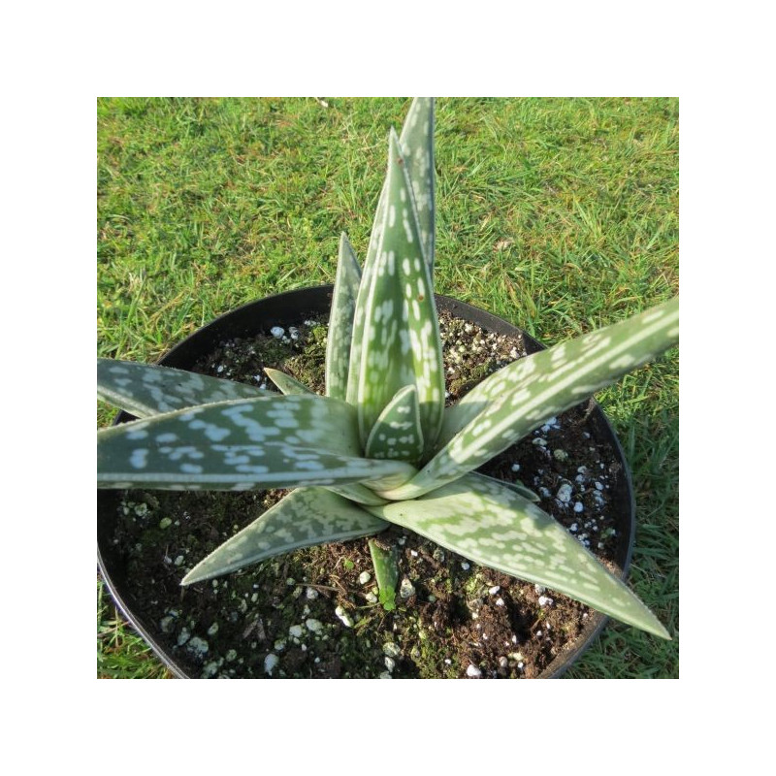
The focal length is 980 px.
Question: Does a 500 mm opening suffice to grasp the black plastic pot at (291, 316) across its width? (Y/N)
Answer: Y

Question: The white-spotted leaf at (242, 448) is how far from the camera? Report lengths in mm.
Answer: Its depth is about 334 mm.

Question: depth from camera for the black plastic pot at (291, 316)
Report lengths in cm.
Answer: Somewhere near 53.8 cm.

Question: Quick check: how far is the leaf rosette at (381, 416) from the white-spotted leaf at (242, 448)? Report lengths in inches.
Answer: roughly 2.6 in

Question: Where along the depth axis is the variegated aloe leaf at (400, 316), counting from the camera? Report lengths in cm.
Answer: Depth: 38.2 cm.

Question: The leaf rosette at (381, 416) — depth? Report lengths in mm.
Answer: It's 378 mm away.

